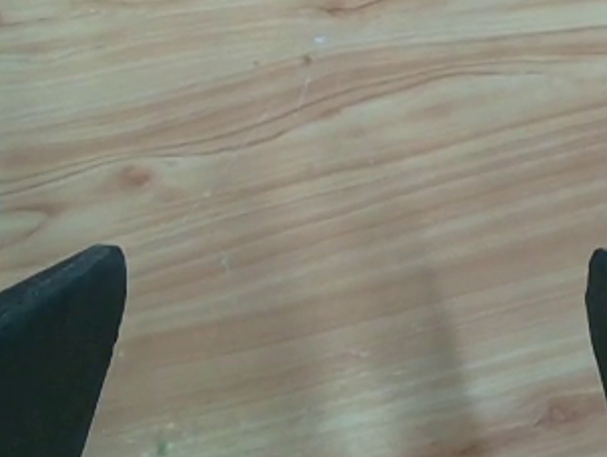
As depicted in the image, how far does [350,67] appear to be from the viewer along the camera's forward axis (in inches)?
11.24

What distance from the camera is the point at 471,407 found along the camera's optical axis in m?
0.25

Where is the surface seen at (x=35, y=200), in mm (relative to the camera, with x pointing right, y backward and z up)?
(-89, -271, 10)

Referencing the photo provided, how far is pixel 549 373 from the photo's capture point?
25.1cm

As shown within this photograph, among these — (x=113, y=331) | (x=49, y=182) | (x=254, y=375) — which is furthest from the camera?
(x=49, y=182)

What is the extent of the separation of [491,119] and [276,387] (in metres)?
0.12

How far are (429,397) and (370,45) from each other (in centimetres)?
12.9

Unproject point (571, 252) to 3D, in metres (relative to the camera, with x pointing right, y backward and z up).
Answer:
(0.093, -0.263, -0.008)

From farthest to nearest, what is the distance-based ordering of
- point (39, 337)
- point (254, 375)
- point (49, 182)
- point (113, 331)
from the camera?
1. point (49, 182)
2. point (254, 375)
3. point (113, 331)
4. point (39, 337)

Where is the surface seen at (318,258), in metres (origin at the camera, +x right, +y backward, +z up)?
(0.006, -0.264, -0.010)

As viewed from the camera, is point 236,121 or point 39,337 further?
point 236,121

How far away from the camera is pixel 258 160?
27.5 centimetres

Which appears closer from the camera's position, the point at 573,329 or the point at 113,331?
the point at 113,331

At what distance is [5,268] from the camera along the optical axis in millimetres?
264

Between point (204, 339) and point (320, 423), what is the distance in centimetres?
4.6

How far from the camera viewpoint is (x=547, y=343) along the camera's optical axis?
25.4cm

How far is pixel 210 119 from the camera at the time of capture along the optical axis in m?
0.28

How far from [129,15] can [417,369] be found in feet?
0.54

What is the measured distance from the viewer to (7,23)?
292 mm

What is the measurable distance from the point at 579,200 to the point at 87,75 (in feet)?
0.59

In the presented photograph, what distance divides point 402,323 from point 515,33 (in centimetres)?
12.0

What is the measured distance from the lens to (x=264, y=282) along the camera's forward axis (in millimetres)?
262
